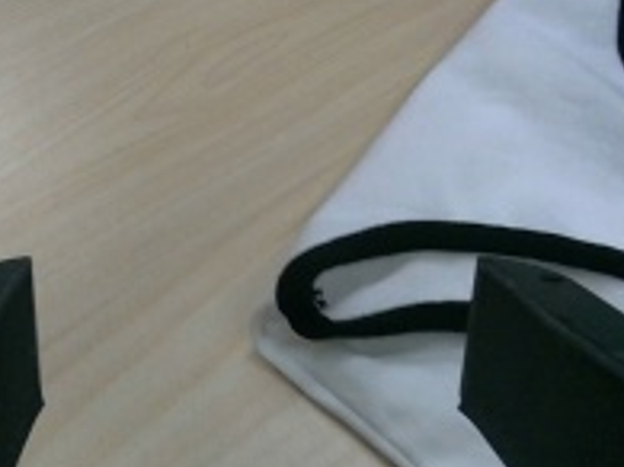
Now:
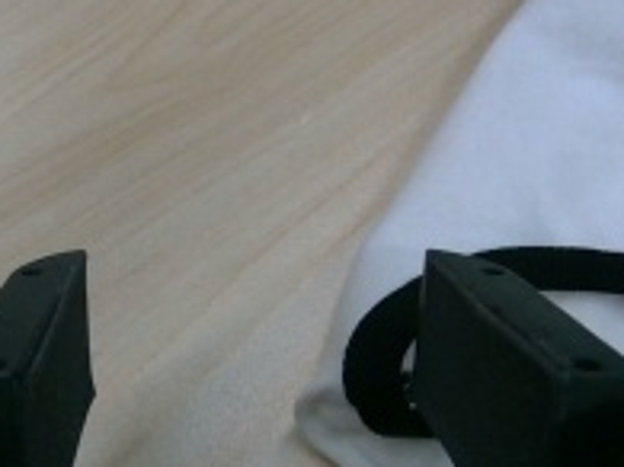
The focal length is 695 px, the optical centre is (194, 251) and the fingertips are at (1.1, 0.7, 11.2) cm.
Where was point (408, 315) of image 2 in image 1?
[329, 265]
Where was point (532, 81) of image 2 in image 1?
[448, 107]
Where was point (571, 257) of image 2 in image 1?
[463, 230]
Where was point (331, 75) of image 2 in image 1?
[301, 106]
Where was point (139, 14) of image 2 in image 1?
[163, 65]
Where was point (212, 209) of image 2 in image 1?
[204, 201]
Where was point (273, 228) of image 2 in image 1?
[247, 213]
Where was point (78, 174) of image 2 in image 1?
[109, 178]
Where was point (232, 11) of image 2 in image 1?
[232, 62]
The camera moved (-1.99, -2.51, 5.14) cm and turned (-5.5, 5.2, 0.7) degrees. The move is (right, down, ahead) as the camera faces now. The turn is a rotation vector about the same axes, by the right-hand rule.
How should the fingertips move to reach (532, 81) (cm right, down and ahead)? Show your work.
Match in image 1: (448, 107)
Lens distortion: small
Corrected for the turn = (448, 107) rotated by (5.5, -5.2, -0.7) degrees = (382, 38)
Shift in x = 382 - 532 = -150 px
Pixels from centre = 382 - 194 = 188 px
Depth = (focal length · move right - pixels from centre · move ahead) / shift = (695 · (-1.99) - 188 · 5.14) / (-150) = (-1383.05 - 966.32) / (-150) = -2349.37 / (-150) = 15.7 cm
Right of the camera = (x - centre x) · depth / focal length = (532 - 194) · 15.7 / 695 = 7.6 cm
Down from the camera = (y - centre y) · depth / focal length = (81 - 251) · 15.7 / 695 = -3.8 cm
From the fingertips = (right, down, depth) - fingertips = (7.6, -3.8, 15.7) - (1.1, 0.7, 11.2) = (6.5, -4.5, 4.5) cm
Between the fingers? no
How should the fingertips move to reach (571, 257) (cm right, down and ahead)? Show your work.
Match in image 1: (463, 230)
Lens distortion: small
Corrected for the turn = (463, 230) rotated by (5.5, -5.2, -0.7) degrees = (394, 162)
Shift in x = 394 - 571 = -177 px
Pixels from centre = 394 - 194 = 200 px
Depth = (focal length · move right - pixels from centre · move ahead) / shift = (695 · (-1.99) - 200 · 5.14) / (-177) = (-1383.05 - 1028) / (-177) = -2411.05 / (-177) = 13.6 cm
Right of the camera = (x - centre x) · depth / focal length = (571 - 194) · 13.6 / 695 = 7.4 cm
Down from the camera = (y - centre y) · depth / focal length = (257 - 251) · 13.6 / 695 = 0.1 cm
From the fingertips = (right, down, depth) - fingertips = (7.4, 0.1, 13.6) - (1.1, 0.7, 11.2) = (6.3, -0.6, 2.4) cm
Between the fingers? no
